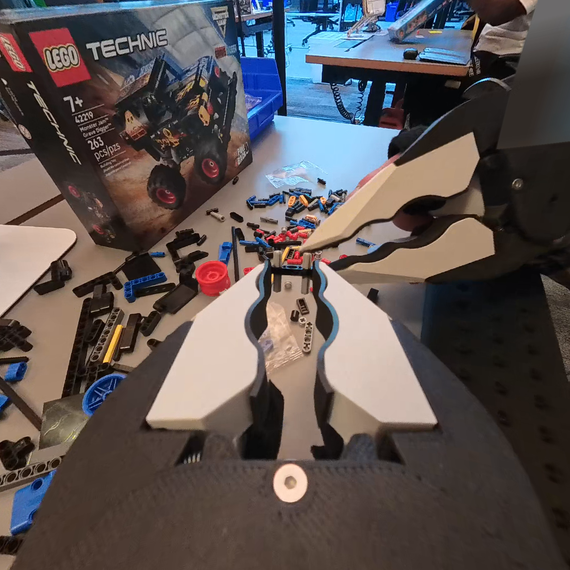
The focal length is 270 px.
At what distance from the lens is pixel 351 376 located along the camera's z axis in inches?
2.85

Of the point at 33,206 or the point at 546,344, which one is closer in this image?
the point at 546,344

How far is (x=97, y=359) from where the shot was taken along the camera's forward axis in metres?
0.222

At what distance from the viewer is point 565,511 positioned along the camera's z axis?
0.135 meters

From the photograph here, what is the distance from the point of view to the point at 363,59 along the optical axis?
4.308 feet

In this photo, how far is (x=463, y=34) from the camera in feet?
5.832

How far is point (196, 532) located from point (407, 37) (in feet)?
7.979

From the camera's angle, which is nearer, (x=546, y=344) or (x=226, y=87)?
(x=546, y=344)

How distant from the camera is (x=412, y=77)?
132.2 centimetres

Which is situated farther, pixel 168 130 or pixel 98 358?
pixel 168 130

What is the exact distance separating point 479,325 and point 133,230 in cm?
34.3

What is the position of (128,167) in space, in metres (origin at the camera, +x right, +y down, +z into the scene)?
(-0.153, -0.115, 0.277)

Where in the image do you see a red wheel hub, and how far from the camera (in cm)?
[213,277], 27.3 cm

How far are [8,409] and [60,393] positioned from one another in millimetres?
34

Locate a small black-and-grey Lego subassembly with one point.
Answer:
(290, 274)

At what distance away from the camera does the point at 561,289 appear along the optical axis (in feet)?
3.953

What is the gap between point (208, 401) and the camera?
0.220 ft

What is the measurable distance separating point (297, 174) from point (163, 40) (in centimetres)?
22.0

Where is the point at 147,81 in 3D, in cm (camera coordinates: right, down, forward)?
(-13.0, -19.3, 27.2)
